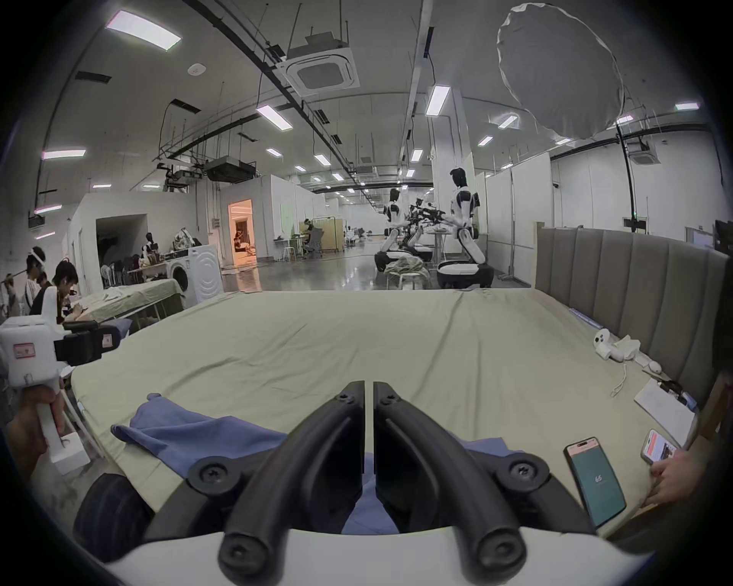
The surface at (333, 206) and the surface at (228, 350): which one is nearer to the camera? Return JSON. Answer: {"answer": "surface at (228, 350)"}
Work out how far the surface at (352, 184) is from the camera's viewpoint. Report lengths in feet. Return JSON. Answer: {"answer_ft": 26.3}
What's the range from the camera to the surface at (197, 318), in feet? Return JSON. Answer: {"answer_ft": 2.7}
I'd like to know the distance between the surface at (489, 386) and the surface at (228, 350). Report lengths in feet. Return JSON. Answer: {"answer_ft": 2.3}
